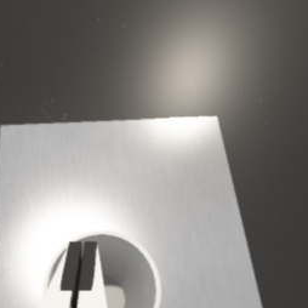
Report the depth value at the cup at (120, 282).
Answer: ~12.2 inches
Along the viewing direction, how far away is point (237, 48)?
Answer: ~19.4 inches
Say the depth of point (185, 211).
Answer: ~14.4 inches
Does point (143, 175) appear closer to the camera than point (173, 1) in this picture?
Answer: yes
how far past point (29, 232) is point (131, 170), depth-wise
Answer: ~2.0 inches
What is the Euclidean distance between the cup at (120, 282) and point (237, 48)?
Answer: ~13.7 inches
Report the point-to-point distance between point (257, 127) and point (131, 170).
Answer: ~6.5 inches
